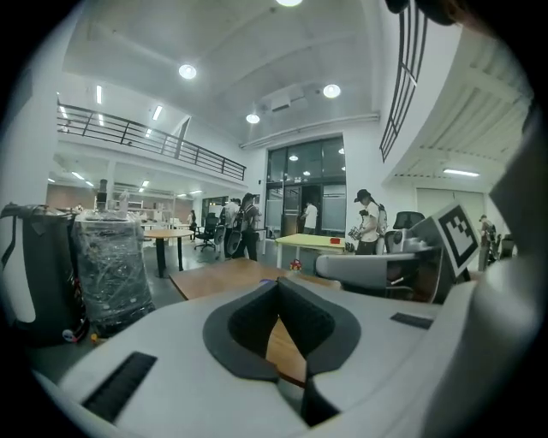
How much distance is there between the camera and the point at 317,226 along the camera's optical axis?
4.703m

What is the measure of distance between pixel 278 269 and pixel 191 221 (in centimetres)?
560.6

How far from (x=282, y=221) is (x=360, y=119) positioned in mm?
4906

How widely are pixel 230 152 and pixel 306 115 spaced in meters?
3.510

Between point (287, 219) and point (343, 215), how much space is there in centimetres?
219.2

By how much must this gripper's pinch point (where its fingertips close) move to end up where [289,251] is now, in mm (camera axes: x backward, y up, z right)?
(-3866, -1030, 440)

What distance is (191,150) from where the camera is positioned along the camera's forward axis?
3814mm

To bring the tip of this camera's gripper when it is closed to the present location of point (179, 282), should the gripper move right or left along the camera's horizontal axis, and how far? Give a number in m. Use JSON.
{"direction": "left", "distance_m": 0.479}

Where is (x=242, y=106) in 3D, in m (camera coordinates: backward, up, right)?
(-3.986, 4.268, -1.257)

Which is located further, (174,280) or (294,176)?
(294,176)

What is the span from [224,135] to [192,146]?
5.669 ft

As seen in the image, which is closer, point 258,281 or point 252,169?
point 258,281

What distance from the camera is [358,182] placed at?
378.5cm

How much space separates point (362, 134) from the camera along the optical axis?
11.862 feet

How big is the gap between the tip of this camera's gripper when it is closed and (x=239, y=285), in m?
0.594

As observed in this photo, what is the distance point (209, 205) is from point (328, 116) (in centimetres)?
648.1

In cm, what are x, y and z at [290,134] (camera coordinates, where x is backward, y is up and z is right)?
(-481.6, 344.1, 62.5)

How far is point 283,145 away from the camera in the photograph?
17.305ft

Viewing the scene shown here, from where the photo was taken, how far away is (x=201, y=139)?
163.09 inches

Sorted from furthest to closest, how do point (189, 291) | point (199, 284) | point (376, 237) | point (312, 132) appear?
point (312, 132) → point (376, 237) → point (199, 284) → point (189, 291)

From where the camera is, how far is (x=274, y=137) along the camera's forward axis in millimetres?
5017

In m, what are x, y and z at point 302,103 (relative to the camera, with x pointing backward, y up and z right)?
(-3.542, 3.897, 0.925)

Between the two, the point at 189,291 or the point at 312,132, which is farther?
the point at 312,132

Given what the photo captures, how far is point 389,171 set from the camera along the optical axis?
2788 mm

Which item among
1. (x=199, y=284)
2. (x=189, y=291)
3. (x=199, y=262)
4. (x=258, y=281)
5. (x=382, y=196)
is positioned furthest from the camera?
(x=382, y=196)

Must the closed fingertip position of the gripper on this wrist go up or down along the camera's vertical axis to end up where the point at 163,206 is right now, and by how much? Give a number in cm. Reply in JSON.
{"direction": "up", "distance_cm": 40.1}

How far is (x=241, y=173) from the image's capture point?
5809 mm
